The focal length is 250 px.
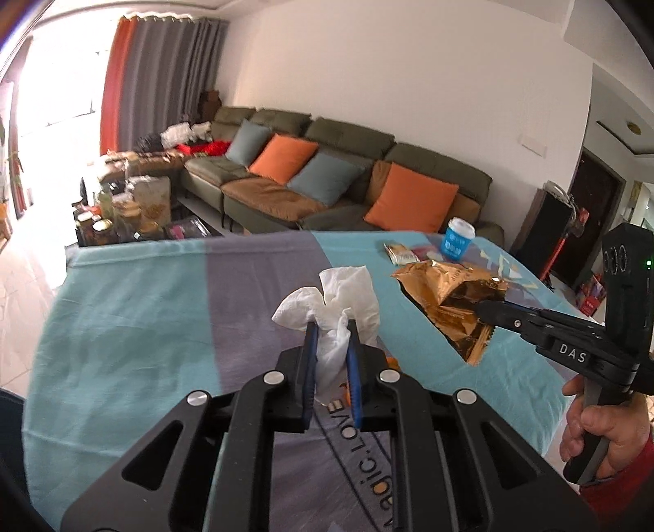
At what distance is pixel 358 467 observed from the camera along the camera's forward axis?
0.444 ft

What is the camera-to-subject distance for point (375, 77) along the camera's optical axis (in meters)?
1.547

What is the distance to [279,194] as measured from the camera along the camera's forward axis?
1.463 m

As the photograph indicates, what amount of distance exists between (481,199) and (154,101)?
372.8 cm

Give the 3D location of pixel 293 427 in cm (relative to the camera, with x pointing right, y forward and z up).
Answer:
(-1.1, 6.1, -4.7)

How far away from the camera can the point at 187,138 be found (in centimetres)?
215.0

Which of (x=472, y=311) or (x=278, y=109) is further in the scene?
(x=278, y=109)

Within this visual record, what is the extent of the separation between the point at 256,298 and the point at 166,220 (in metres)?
0.883

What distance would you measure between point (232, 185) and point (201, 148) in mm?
1017

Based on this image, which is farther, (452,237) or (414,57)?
(414,57)

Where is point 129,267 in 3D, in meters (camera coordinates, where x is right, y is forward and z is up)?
(-0.239, 0.230, -0.004)

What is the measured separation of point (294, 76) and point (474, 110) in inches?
67.01

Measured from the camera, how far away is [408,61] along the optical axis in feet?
4.441

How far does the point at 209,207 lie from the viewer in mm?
1803

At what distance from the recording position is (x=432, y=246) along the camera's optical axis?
18.67 inches

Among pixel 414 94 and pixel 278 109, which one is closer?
pixel 414 94

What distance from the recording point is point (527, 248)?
1151 mm

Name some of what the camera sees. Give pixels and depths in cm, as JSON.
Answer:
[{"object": "tablecloth", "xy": [143, 319], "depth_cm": 18.9}]
